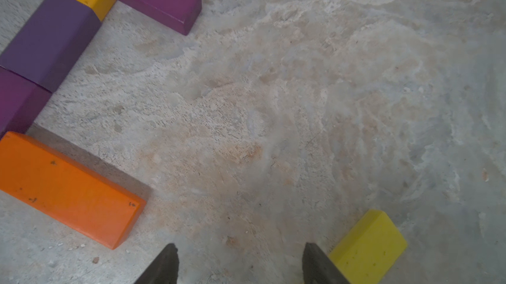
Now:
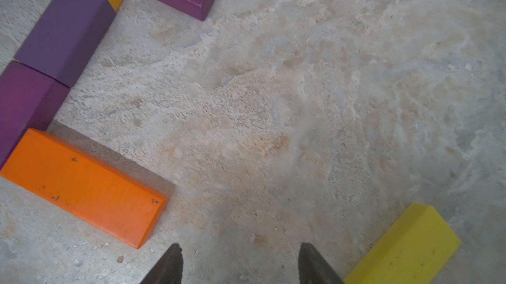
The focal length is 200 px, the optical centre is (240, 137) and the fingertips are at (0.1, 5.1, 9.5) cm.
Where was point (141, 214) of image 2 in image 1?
[118, 216]
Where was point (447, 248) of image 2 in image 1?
[396, 250]
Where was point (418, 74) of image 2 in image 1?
[378, 94]
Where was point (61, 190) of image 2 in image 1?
[39, 192]
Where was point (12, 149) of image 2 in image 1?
out of view
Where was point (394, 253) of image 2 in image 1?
[350, 254]
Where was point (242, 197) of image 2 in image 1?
[216, 201]
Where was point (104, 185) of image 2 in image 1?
[83, 188]
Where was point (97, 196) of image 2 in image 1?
[75, 199]
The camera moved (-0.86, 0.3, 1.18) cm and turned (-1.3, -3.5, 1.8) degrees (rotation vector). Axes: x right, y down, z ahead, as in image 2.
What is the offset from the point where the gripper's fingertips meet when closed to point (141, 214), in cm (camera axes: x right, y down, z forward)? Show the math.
In image 1: (118, 216)
Lens distortion: small
Without the rotation = (118, 216) rotated by (1.3, 3.5, -1.8) degrees = (137, 212)
Shift in x = 137 − 141 = -4 px, too small to triangulate
Depth by eye ≈ 11.8 cm
Right of the camera ≈ -5.8 cm
Down from the camera ≈ 4.2 cm
Offset = (right, down, depth) − fingertips = (-5.8, 4.2, 11.8) − (0.1, 5.1, 9.5) = (-5.9, -0.9, 2.3) cm
Would the fingertips close on that exact spot? no
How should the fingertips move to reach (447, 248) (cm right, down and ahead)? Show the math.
In image 1: (396, 250)
Lens distortion: small
Without the rotation = (396, 250) rotated by (1.3, 3.5, -1.8) degrees = (418, 244)
Shift in x = 418 − 447 = -29 px
Pixels from centre = 418 − 240 = 178 px
Depth = (focal length × move right − pixels from centre × move ahead) / shift = (200 × (-0.86) − 178 × 1.18) / (-29) = (-172 − 210.04) / (-29) = -382.04 / (-29) = 13.2 cm
Right of the camera ≈ 13.8 cm
Down from the camera ≈ 6.8 cm
Offset = (right, down, depth) − fingertips = (13.8, 6.8, 13.2) − (0.1, 5.1, 9.5) = (13.7, 1.7, 3.7) cm
Would the fingertips close on that exact spot? no
